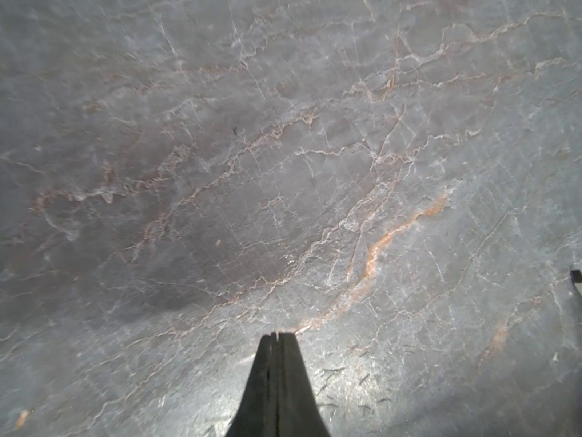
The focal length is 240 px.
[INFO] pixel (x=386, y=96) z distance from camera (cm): 17.7
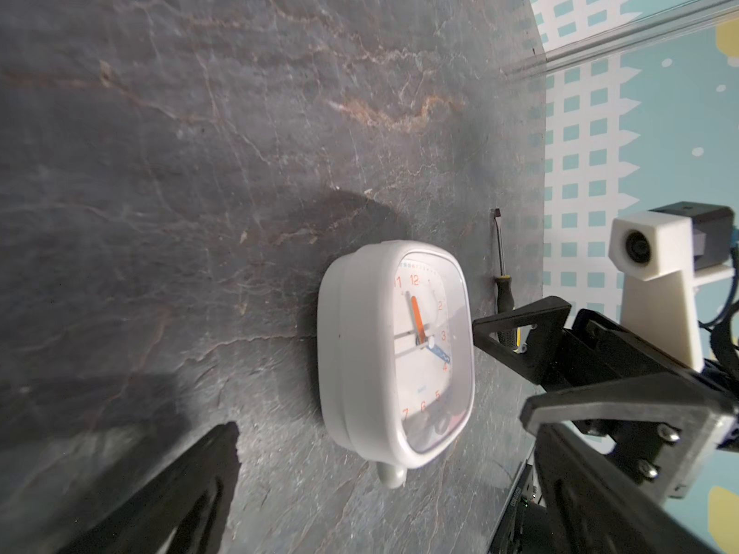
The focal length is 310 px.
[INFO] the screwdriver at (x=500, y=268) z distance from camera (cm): 36.1
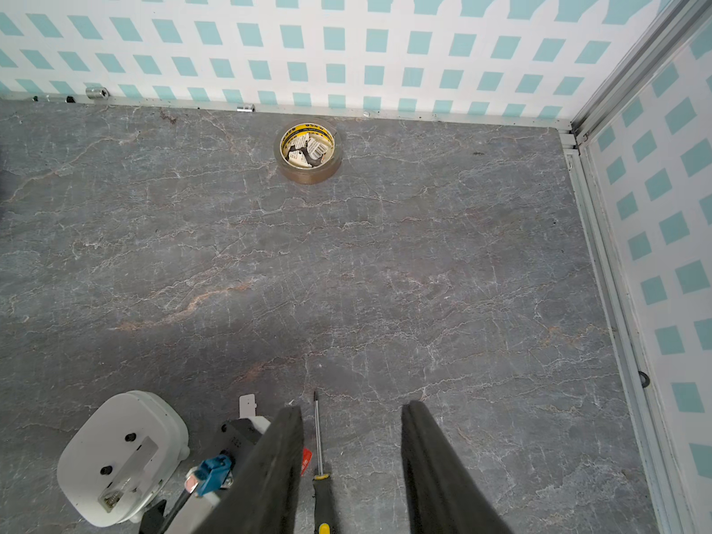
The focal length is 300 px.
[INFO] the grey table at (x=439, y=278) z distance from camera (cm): 40.3
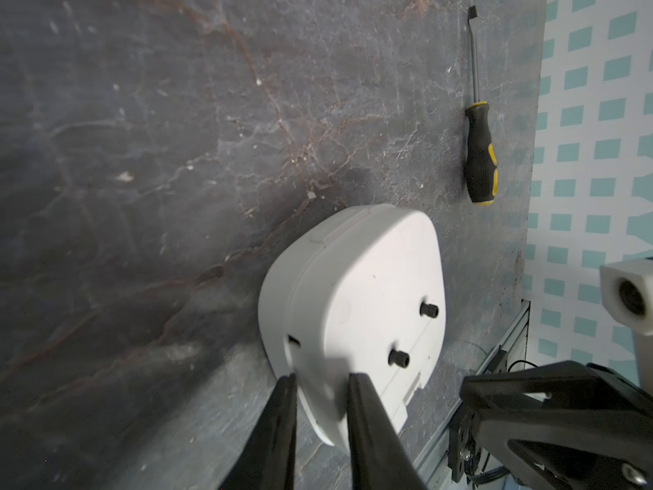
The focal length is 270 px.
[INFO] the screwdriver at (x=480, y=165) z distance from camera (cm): 24.4
